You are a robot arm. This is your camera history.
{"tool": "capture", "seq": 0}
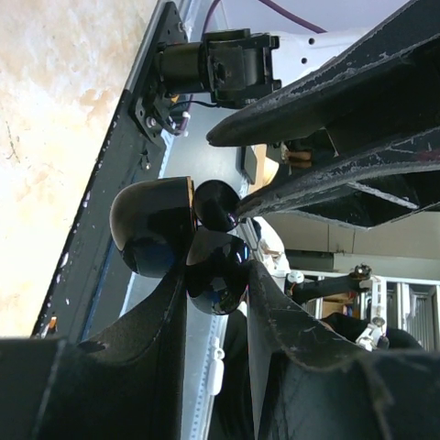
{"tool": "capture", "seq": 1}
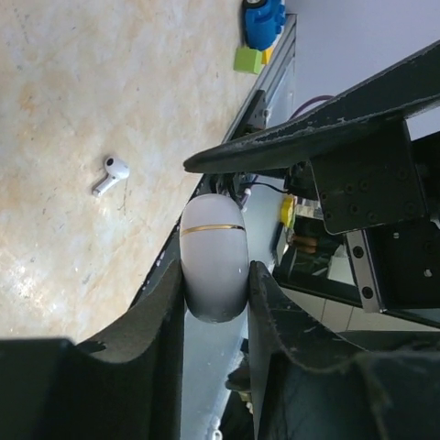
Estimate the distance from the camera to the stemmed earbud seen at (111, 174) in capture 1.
It's 272 mm away.
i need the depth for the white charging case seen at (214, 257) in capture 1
It's 123 mm away.
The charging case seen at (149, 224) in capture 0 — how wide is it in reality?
Around 29 mm, I'd say.
